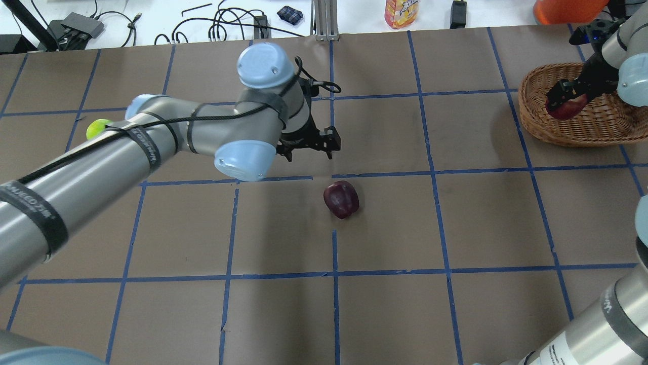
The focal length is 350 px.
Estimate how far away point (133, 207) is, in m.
0.88
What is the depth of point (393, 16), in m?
1.17
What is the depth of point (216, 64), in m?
1.06
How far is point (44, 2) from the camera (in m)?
1.33
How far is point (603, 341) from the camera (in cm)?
33.8
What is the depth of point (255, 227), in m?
0.84
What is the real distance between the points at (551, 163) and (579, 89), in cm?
20.1
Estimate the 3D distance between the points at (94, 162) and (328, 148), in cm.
43.9
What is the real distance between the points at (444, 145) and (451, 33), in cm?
38.8
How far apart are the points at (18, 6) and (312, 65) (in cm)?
94.3
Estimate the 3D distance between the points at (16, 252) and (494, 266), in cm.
79.9
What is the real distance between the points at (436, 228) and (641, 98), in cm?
42.9
